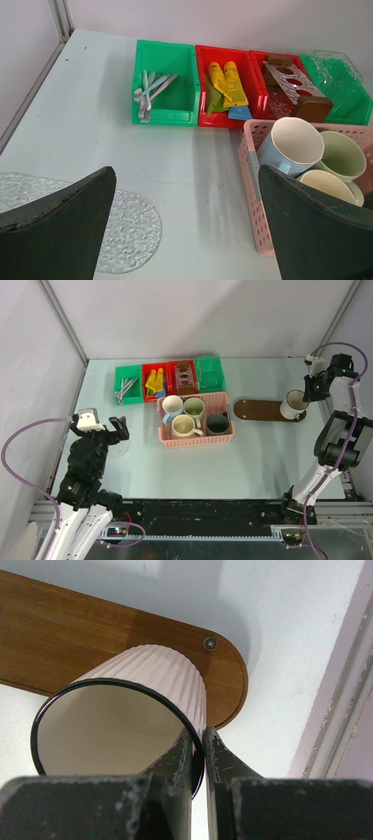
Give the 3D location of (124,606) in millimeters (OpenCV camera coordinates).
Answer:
(-53, -82, 221)

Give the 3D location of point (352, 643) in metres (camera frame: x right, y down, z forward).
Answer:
(0.175, -0.059, 0.252)

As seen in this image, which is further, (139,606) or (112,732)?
(139,606)

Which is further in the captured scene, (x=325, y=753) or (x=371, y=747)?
(x=325, y=753)

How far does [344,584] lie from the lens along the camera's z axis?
8.65 inches

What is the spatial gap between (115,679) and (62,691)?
27mm

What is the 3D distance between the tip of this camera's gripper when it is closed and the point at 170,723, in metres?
0.048

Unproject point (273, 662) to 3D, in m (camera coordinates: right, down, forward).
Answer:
(0.087, -0.037, 0.245)

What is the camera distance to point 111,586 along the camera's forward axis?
9.43 inches

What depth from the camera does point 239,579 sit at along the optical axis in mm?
227

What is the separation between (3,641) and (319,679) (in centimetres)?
30.5

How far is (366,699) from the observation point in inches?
10.69

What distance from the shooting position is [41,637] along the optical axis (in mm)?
234

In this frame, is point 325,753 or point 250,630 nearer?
point 250,630

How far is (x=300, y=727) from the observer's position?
0.262 m

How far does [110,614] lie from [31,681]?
0.339 feet

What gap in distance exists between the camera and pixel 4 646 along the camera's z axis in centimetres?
23.9

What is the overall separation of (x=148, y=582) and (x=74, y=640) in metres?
0.087

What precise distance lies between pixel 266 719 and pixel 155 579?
176mm

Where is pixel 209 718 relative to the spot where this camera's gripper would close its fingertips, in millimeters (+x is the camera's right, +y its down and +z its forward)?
(15, 0, 91)

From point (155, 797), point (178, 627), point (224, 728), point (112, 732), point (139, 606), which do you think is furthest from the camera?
point (224, 728)

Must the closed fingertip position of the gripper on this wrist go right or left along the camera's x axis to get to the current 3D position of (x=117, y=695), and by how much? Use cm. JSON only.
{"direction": "left", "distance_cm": 5.8}

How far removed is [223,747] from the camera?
0.345 feet

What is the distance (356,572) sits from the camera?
0.216m

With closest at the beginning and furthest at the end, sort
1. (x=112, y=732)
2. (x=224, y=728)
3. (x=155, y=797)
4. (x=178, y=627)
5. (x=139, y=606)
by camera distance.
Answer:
1. (x=155, y=797)
2. (x=112, y=732)
3. (x=178, y=627)
4. (x=139, y=606)
5. (x=224, y=728)

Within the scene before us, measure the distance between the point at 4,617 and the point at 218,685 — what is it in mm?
201

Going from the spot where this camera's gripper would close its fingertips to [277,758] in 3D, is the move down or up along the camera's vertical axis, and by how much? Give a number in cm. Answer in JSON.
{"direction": "down", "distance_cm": 4.6}
